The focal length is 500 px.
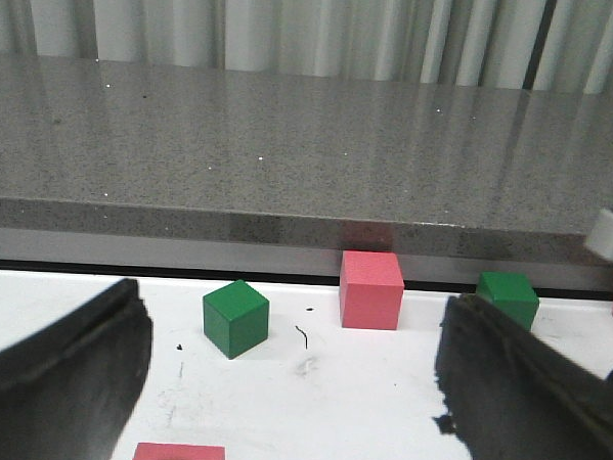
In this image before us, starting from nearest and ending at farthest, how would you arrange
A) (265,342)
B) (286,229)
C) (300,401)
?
1. (300,401)
2. (265,342)
3. (286,229)

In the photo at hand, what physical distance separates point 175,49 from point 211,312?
2.596 ft

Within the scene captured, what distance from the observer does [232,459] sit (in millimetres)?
415

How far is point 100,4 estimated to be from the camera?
1.037m

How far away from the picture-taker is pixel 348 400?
47.2 cm

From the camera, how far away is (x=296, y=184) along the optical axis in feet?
2.069

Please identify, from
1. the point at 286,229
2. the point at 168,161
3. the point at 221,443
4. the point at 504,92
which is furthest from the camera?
the point at 504,92

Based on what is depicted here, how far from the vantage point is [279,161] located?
69.2cm

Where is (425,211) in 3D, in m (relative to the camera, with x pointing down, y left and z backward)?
(-0.022, -0.140, -0.593)

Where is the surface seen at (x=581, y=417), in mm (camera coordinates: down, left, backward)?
(25, -36, -68)

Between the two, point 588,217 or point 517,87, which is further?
point 517,87

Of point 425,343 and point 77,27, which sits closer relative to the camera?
point 425,343

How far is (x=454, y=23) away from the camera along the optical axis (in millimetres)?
1099

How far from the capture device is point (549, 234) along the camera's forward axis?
572mm

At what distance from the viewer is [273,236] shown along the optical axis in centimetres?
58.1

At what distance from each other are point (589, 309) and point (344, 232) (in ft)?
1.013

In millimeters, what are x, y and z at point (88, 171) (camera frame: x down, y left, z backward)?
(-74, 272, -625)

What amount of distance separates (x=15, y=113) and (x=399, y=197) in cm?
60.2

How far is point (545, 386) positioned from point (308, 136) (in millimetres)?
726

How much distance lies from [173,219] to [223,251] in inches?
2.75

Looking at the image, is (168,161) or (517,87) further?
(517,87)

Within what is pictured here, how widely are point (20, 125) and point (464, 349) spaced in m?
0.803

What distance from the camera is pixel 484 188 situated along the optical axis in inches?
25.92
